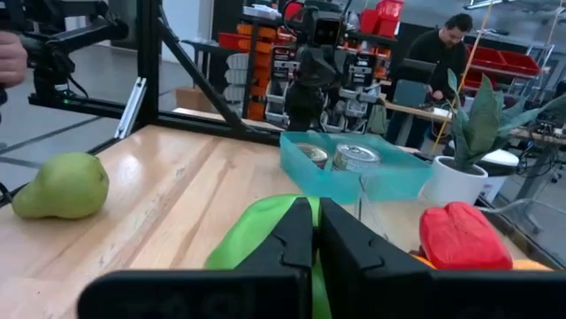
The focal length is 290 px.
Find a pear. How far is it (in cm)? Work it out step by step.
Pixel: (65, 194)
Edges: (60, 154), (60, 217)
Apparent span = 217 − 154 = 63 px
Physical span ≈ 7.3 cm
Distance from the camera = focal length × physical span / apparent span = 290 × 7.3 / 63 = 33.6 cm
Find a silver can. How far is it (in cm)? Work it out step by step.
Pixel: (356, 159)
Edges: (334, 156), (381, 160)
Apparent span = √((381 − 334)² + (160 − 156)²) = 47 px
Physical span ≈ 8.4 cm
Distance from the camera = focal length × physical span / apparent span = 290 × 8.4 / 47 = 51.8 cm
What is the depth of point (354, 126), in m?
2.31
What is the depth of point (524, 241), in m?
0.46
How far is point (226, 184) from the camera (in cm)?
48.7
